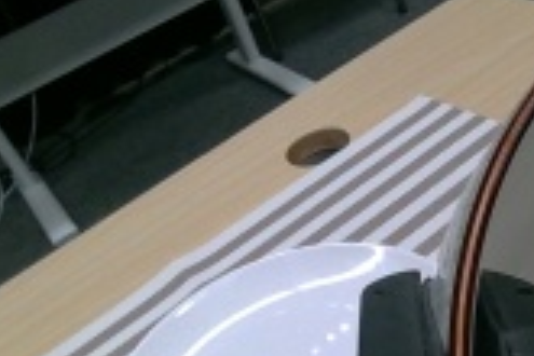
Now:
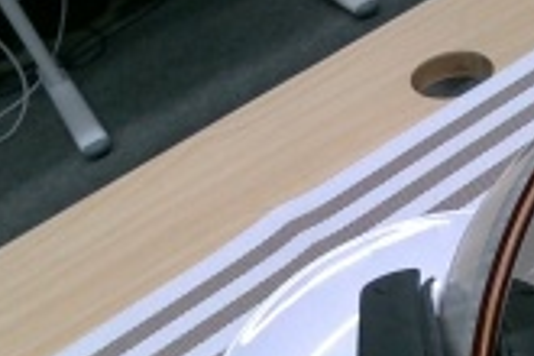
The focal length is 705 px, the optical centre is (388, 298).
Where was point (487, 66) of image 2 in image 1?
[345, 138]
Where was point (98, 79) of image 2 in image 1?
[69, 178]
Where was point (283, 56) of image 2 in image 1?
hidden
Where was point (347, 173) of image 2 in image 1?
[231, 229]
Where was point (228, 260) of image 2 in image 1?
[135, 304]
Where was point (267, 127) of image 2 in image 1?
[172, 201]
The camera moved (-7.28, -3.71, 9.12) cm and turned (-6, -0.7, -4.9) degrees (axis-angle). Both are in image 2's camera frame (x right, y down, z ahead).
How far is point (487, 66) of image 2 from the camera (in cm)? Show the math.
Same point in image 1: (345, 138)
Lens distortion: small
With the camera's turn undone = (345, 138) rotated by (6, 0.7, 4.9) degrees = (370, 56)
Parallax in x = 370 - 487 = -117 px
Pixels from centre = 370 - 388 = -18 px
Depth = (focal length · move right - pixels from centre · move ahead) / parallax = (705 · (-7.28) - (-18) · 9.12) / (-117) = (-5132.4 - (-164.16)) / (-117) = -4968.24 / (-117) = 42.5 cm
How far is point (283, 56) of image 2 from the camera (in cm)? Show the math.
Same point in image 1: hidden, so can't triangulate
Depth by eye ≈ 175.8 cm
